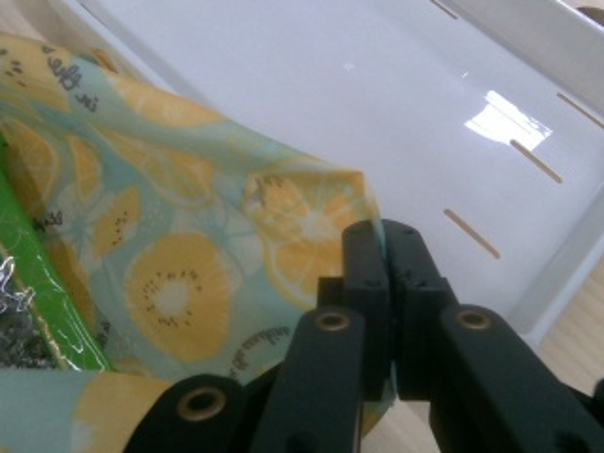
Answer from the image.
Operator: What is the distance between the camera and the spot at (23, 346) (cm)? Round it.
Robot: roughly 15 centimeters
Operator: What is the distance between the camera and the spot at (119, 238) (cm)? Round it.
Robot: roughly 17 centimeters
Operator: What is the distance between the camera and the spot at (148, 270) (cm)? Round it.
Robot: roughly 17 centimeters
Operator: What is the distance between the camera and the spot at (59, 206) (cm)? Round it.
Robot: roughly 18 centimeters
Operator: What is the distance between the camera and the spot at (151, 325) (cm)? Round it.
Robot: roughly 16 centimeters
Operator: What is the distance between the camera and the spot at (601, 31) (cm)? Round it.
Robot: roughly 22 centimeters
